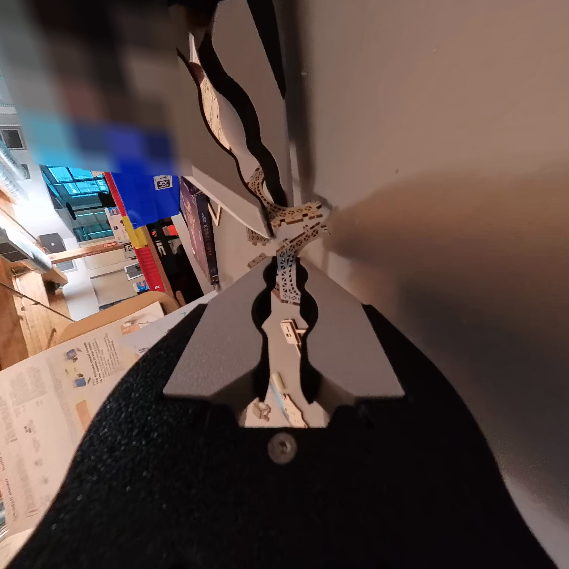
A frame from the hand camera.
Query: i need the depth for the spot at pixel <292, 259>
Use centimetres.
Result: 14.0 centimetres.
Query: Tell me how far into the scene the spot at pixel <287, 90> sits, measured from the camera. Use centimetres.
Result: 13.9 centimetres.
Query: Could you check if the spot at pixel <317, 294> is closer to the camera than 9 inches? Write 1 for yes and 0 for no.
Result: 1
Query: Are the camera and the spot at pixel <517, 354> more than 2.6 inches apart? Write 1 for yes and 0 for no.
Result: 1
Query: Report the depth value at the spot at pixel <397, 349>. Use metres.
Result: 0.077 metres.
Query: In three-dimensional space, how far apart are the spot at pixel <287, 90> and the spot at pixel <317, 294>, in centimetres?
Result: 12.4 centimetres.
